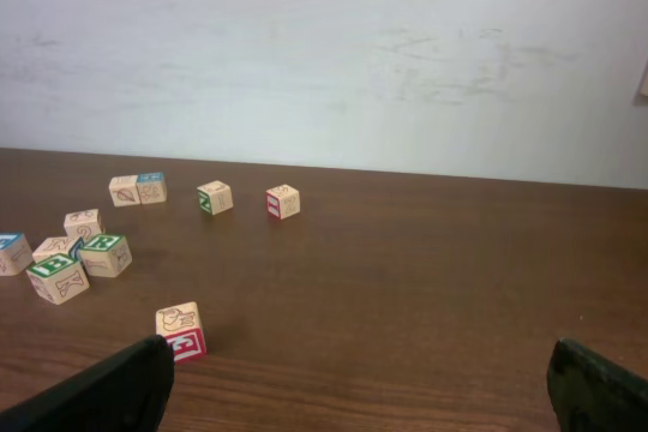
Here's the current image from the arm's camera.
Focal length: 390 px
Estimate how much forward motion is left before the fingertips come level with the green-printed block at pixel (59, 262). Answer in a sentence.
The approach-axis offset between the TCP and the green-printed block at pixel (59, 262) is 22.7 cm.

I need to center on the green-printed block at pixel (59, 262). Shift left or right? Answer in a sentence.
Horizontally, the green-printed block at pixel (59, 262) is offset from the gripper to the left.

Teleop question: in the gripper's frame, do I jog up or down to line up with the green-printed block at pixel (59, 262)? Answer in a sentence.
For pointing at the green-printed block at pixel (59, 262), the required vertical shift in gripper coordinates is down.

